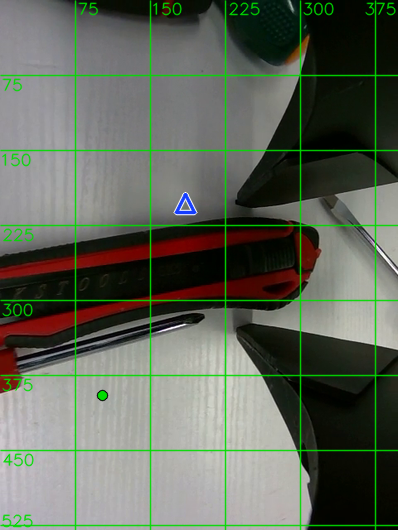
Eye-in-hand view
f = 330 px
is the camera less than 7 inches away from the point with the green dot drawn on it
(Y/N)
Y
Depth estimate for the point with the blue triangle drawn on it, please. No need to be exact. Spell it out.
five inches
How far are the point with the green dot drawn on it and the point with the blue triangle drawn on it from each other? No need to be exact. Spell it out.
three inches
